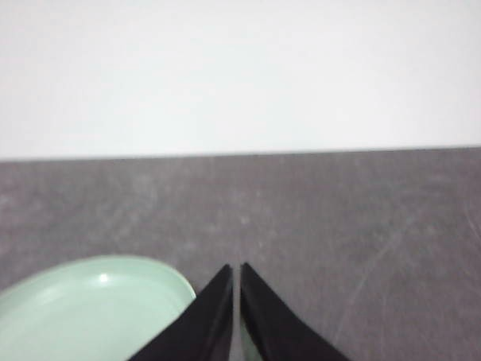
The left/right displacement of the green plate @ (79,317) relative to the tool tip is 14 cm left.
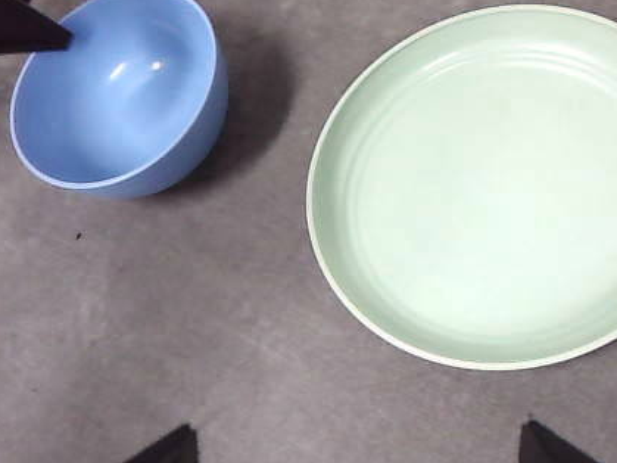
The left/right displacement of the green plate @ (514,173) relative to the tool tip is 8 cm right.
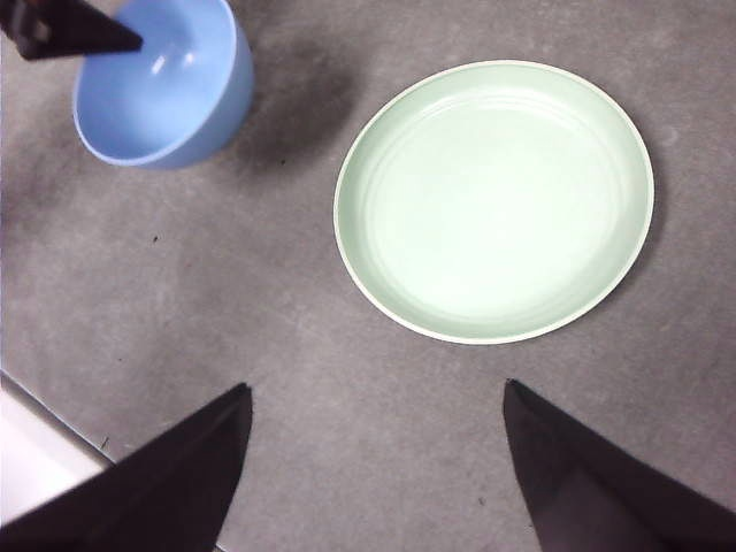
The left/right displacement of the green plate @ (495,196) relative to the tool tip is 8 cm right.
